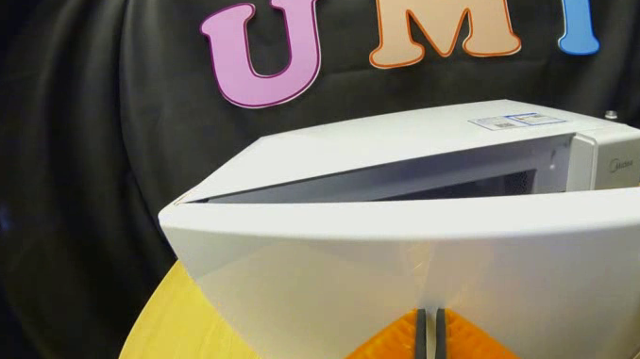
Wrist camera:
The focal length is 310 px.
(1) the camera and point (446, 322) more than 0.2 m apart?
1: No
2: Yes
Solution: 1
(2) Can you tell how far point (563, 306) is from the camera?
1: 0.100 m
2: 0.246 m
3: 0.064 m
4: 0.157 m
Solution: 1
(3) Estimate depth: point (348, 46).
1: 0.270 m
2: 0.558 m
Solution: 2
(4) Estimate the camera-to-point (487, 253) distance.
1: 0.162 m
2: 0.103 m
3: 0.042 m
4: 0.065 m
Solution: 2
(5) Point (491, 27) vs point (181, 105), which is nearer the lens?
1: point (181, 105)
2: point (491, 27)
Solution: 2
